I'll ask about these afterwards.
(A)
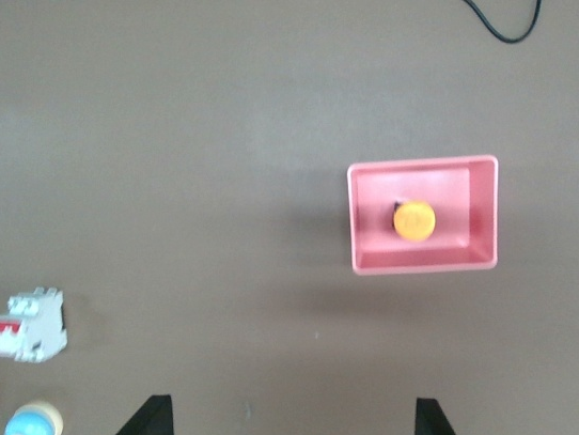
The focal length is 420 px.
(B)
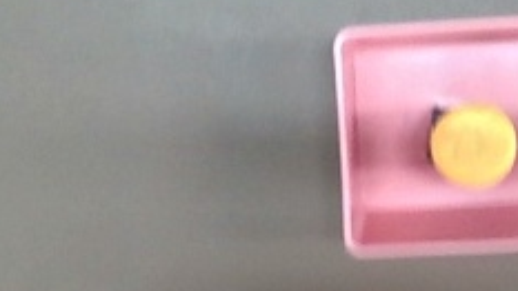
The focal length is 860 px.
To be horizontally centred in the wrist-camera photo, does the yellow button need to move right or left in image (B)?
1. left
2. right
1
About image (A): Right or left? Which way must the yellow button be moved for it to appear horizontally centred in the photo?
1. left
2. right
1
